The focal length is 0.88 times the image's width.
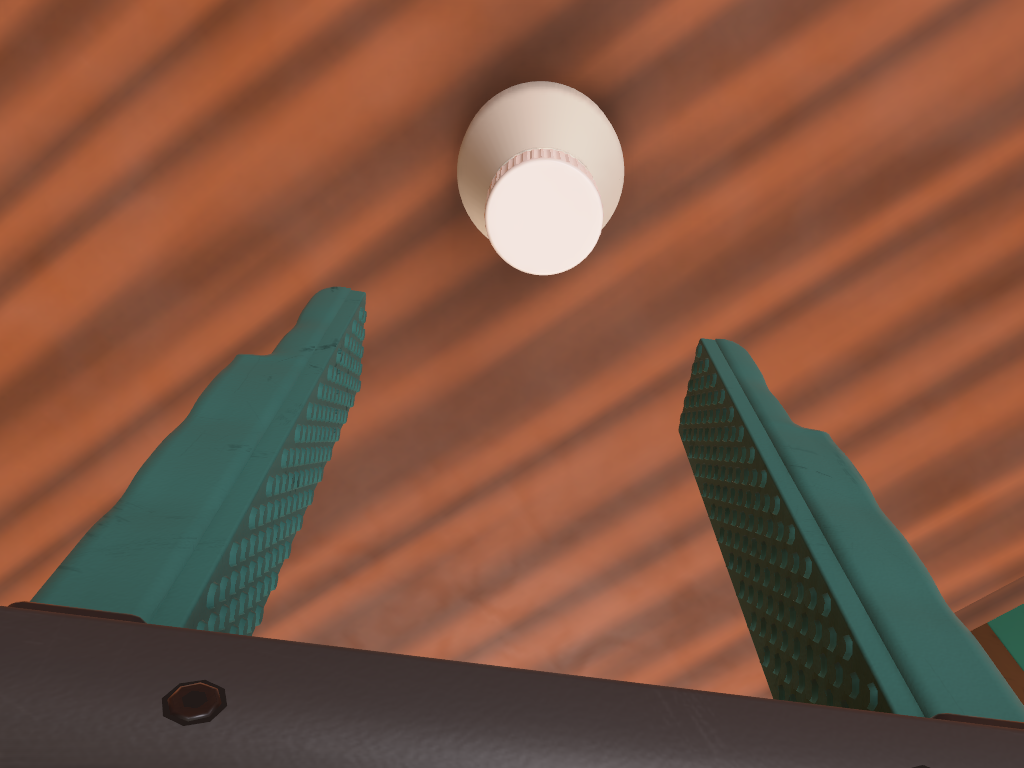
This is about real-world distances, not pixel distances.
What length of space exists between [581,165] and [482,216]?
0.040 meters

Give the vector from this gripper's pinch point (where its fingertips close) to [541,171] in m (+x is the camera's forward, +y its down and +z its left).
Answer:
(0.028, -0.051, -0.004)

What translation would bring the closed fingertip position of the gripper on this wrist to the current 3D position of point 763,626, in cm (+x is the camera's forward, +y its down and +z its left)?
(-7.0, 4.2, -3.5)

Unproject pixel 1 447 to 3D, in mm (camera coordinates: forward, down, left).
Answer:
(373, 26, 210)

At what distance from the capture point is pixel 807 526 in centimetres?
13.1

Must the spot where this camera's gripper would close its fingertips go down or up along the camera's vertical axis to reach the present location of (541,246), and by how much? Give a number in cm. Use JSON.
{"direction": "up", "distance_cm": 3.2}

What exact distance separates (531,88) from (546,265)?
76 mm

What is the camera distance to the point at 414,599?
400mm

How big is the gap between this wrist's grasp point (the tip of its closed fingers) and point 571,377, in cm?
15.0

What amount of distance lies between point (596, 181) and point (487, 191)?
32 millimetres

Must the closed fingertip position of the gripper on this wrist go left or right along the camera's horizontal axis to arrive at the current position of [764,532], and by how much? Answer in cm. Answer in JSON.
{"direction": "right", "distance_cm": 3.6}

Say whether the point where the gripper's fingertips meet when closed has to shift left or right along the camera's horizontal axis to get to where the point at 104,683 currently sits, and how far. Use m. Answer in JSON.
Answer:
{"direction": "left", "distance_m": 0.035}

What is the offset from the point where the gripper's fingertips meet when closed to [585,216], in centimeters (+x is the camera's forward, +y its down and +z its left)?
(3.3, -4.0, -1.6)

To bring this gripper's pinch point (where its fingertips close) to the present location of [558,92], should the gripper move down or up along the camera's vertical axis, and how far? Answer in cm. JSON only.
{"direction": "up", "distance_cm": 8.7}

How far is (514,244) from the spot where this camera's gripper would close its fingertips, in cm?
4.9

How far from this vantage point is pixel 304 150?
12.75 inches

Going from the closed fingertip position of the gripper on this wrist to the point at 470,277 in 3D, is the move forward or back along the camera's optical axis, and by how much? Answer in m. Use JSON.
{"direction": "forward", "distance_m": 0.133}

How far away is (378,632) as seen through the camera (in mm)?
407

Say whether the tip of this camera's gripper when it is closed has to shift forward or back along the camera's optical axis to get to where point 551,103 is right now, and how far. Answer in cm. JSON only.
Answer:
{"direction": "forward", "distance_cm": 7.1}

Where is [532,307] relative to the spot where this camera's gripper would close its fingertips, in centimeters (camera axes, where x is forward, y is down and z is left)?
(13.8, -2.4, -0.4)
